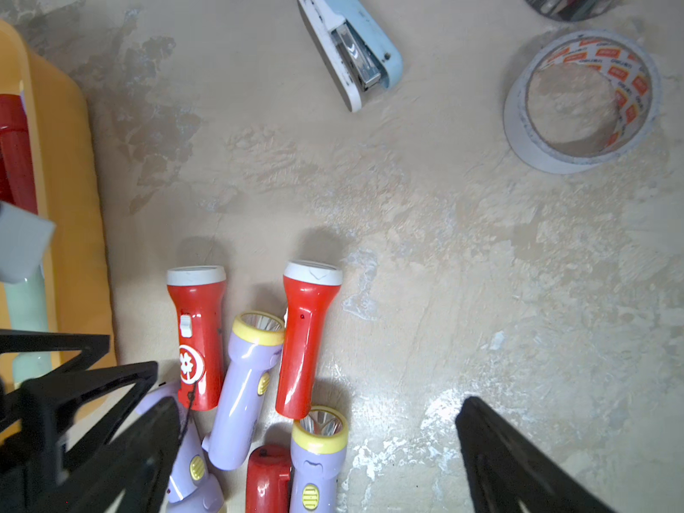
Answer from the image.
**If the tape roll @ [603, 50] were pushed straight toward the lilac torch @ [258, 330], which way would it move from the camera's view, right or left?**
left

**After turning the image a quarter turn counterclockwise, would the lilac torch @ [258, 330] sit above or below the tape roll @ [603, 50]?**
below

